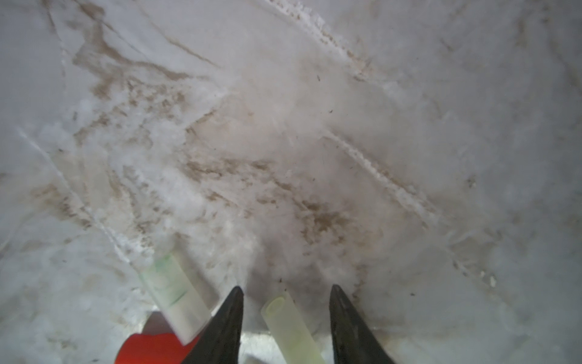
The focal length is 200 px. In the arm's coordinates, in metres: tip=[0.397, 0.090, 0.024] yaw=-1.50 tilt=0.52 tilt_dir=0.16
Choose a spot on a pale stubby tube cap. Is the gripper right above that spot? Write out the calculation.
Pale stubby tube cap: at (279, 312)
Going straight down, the gripper lands at: (285, 289)
Gap right in the picture ≈ -0.003 m
Gap up in the picture ≈ -0.011 m
Picture right, in the arm's axes = (cos(yaw), sin(yaw)) = (cos(-1.50), sin(-1.50)) = (0.071, -0.997)
Picture up, in the arm's axes = (-sin(yaw), cos(yaw)) = (0.997, 0.071)
Move = gap right · picture right + gap up · picture up = -0.003 · (0.071, -0.997) + (-0.011) · (0.997, 0.071) = (-0.011, 0.002) m
New position = tip + move = (0.397, 0.090) + (-0.011, 0.002) = (0.386, 0.092) m
Length of the move = √((-0.011)² + 0.002²) = 0.011 m
Lined up (within 0.02 m)? 0.011 < 0.02, so yes
